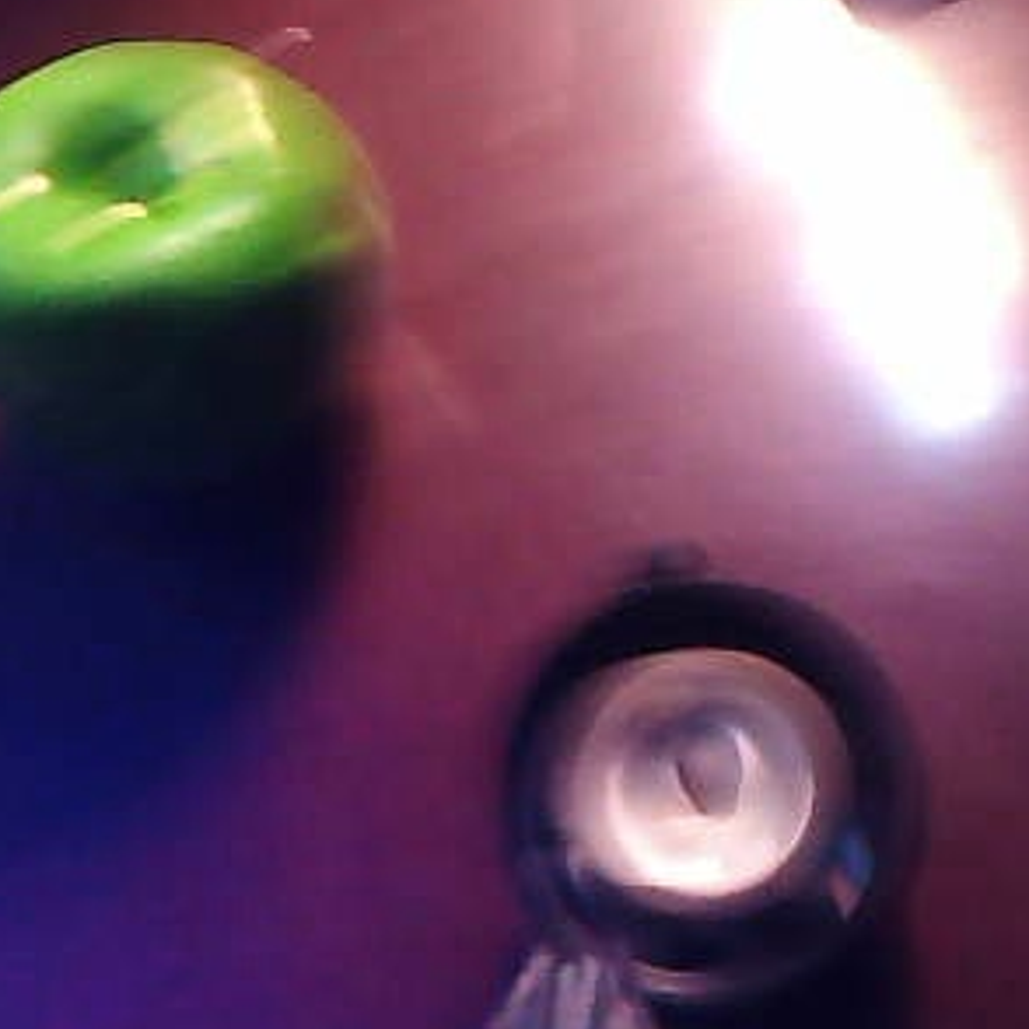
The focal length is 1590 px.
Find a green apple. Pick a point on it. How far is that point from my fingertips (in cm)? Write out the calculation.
Where the fingertips would meet: at (578, 978), depth ≈ 9.6 cm
Green apple: at (134, 243), depth ≈ 28.0 cm
Forward = object depth - fingertip depth = 28.0 - 9.6 = 18.4 cm
Right of the fingertips ≈ -9.5 cm
Down from the fingertips ≈ -5.7 cm
Total distance = √(forward² + right² + down²) = √(18.4² + (-9.5)² + (-5.7)²) = 21.5 cm
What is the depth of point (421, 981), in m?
0.266
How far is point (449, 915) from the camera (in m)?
0.272
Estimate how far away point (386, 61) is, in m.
0.401
